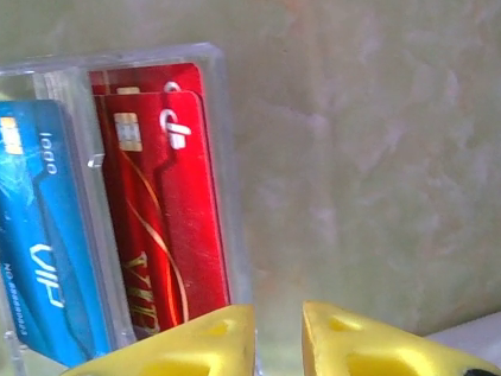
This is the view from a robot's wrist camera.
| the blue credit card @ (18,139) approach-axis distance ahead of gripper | 0.049 m |
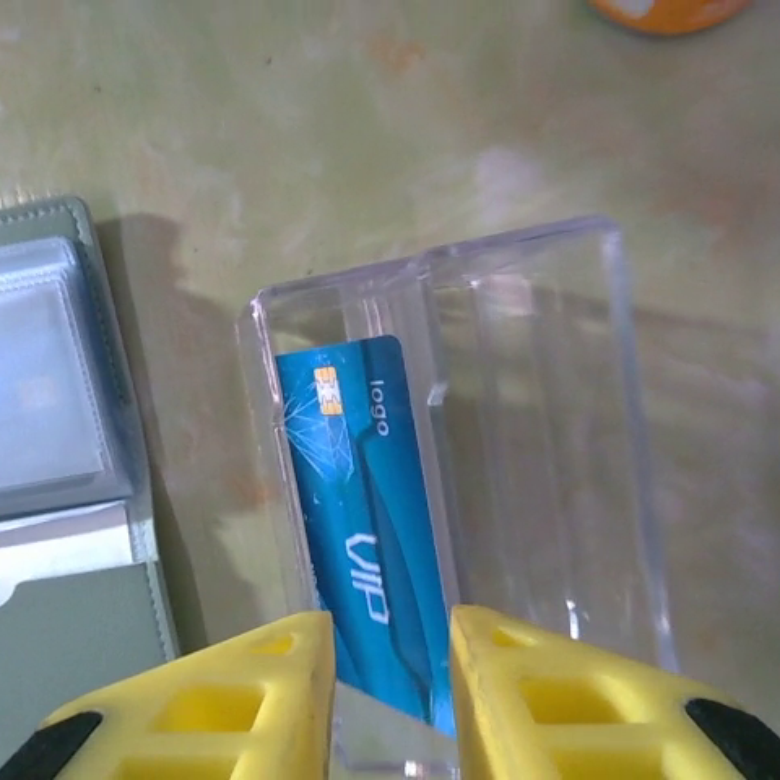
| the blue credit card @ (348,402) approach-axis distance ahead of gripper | 0.054 m |
